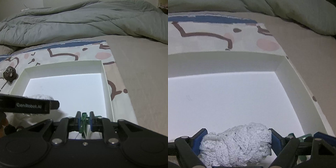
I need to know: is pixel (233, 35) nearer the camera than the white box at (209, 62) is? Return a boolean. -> false
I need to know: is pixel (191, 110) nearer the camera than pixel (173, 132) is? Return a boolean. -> false
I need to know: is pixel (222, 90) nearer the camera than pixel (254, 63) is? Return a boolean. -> true
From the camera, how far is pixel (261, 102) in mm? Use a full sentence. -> The distance from the camera to pixel (261, 102) comes out to 232 mm.
